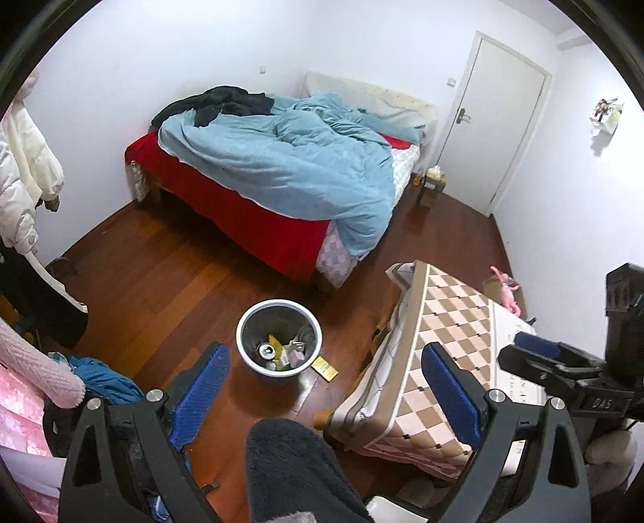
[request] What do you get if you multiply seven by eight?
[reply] Seven times eight is fifty-six.
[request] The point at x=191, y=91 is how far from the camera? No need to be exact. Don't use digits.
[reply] One thousand two hundred ten millimetres.
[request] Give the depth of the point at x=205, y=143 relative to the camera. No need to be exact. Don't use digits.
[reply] Nine hundred four millimetres.
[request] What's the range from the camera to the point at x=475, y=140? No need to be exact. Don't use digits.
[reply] One thousand nine hundred ninety-seven millimetres.
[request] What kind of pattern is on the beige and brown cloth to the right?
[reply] Checkered diamonds
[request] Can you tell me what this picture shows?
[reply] It shows a bedroom with a dark wooden floor, an unmade bed with blue and red covers, a small trash bin, a cloth-covered piece of furniture, and black and blue gripper jaws in the foreground.
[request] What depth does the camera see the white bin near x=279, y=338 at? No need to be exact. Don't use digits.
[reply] Eight hundred sixty-five millimetres.
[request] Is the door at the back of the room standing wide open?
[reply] No, the door is shut.
